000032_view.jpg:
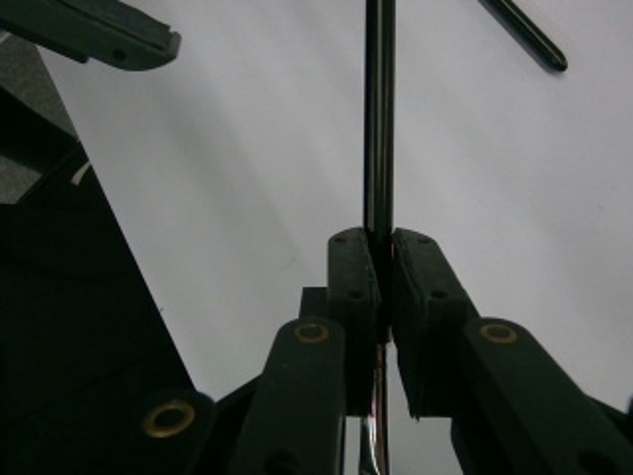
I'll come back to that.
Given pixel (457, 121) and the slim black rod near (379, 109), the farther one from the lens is pixel (457, 121).
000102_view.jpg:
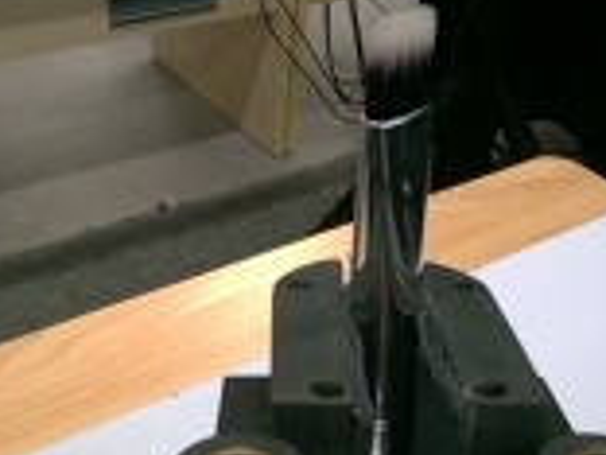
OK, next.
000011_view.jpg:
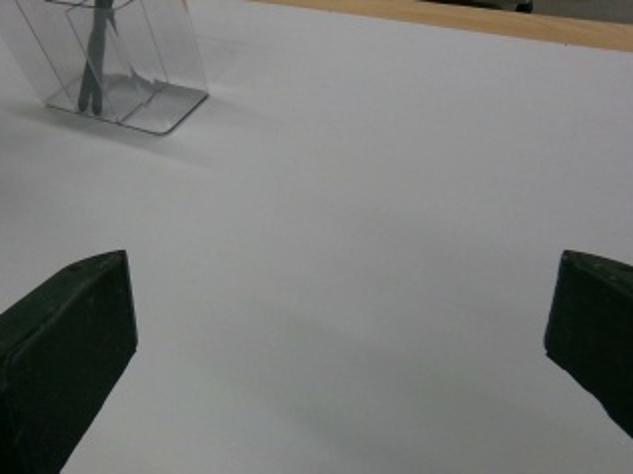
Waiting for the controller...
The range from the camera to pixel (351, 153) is 27.4 cm.
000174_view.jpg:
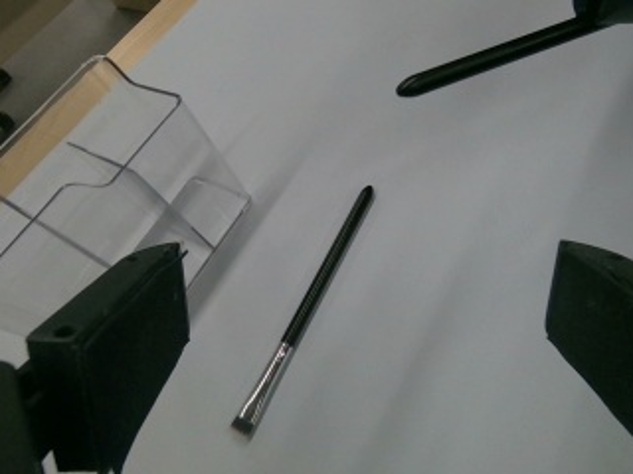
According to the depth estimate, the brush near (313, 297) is 22.6 cm from the camera.
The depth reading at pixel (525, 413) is 17.5 cm.
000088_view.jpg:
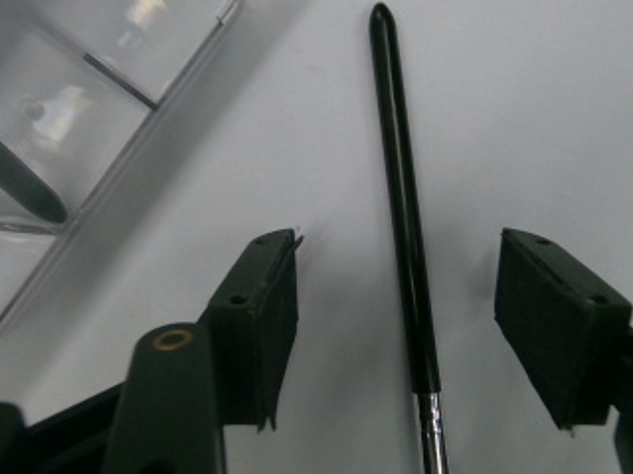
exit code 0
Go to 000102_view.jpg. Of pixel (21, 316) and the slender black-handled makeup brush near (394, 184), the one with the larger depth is pixel (21, 316).
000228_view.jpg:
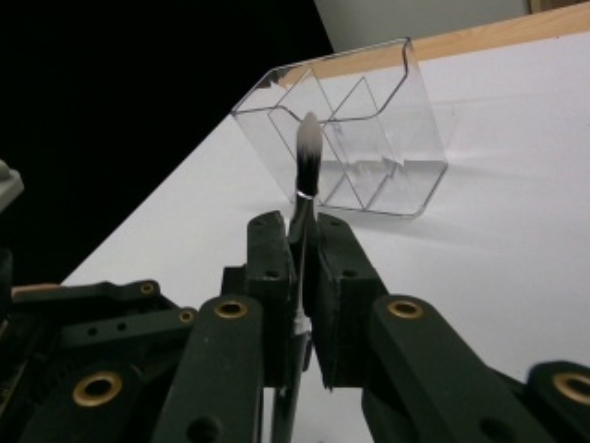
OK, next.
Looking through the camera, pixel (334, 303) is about 8.0 cm away.
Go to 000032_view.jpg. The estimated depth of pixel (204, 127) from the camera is 22.5 cm.
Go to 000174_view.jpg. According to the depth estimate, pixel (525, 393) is 17.9 cm from the camera.
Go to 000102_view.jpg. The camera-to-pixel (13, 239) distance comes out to 151.0 cm.
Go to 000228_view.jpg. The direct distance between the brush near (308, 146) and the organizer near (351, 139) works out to 17.0 cm.
